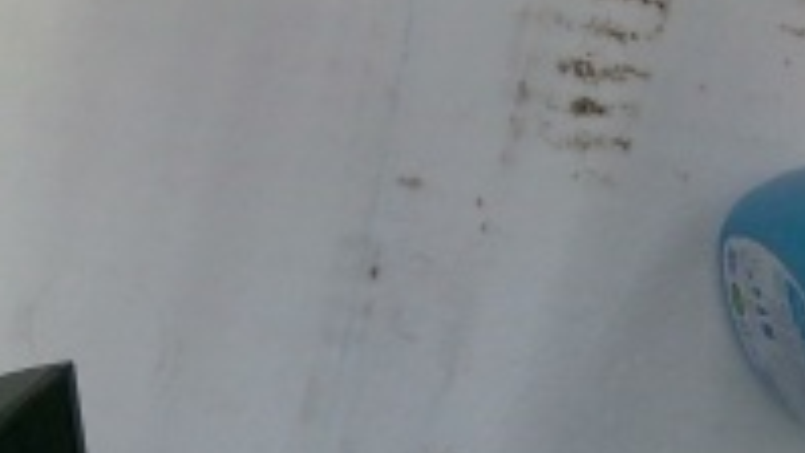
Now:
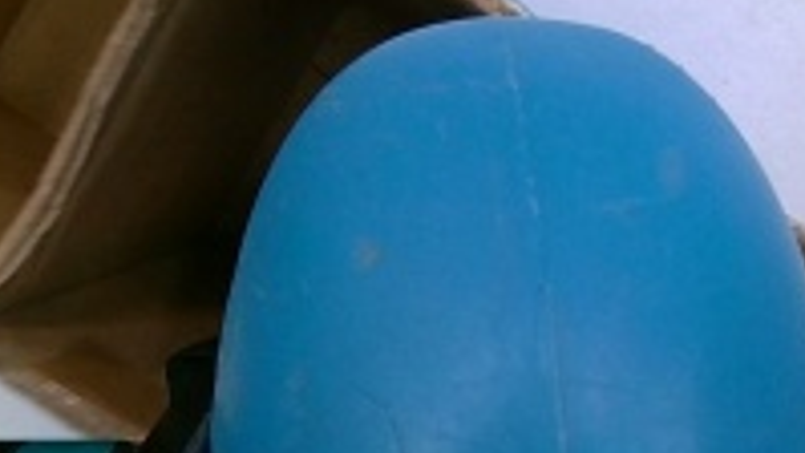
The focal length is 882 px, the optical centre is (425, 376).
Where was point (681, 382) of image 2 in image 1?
out of view
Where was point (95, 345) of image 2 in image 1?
out of view
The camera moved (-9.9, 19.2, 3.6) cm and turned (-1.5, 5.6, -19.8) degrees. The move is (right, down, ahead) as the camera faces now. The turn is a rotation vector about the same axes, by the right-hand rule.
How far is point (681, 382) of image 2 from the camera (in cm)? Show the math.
Match in image 1: out of view, so can't triangulate
Depth ≈ 7.6 cm
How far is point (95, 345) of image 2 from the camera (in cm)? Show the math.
Match in image 1: out of view, so can't triangulate
Depth ≈ 17.3 cm
